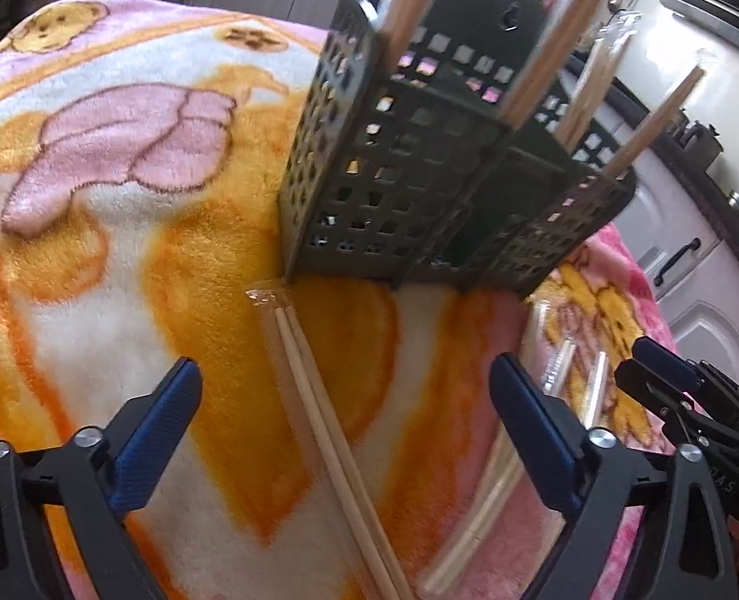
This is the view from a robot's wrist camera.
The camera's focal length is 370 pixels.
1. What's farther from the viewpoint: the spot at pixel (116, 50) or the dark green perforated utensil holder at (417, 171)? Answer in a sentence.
For the spot at pixel (116, 50) versus the dark green perforated utensil holder at (417, 171), the deeper object is the spot at pixel (116, 50).
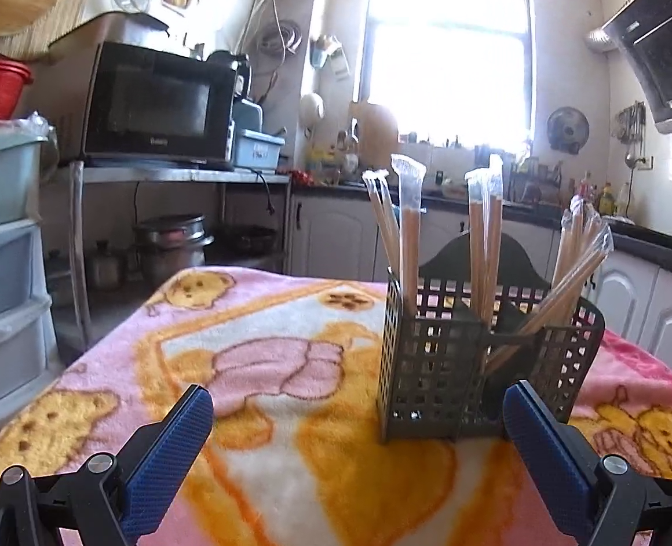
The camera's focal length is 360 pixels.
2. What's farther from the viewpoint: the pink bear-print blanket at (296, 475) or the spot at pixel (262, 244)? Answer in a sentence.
For the pink bear-print blanket at (296, 475) versus the spot at pixel (262, 244), the deeper object is the spot at pixel (262, 244).
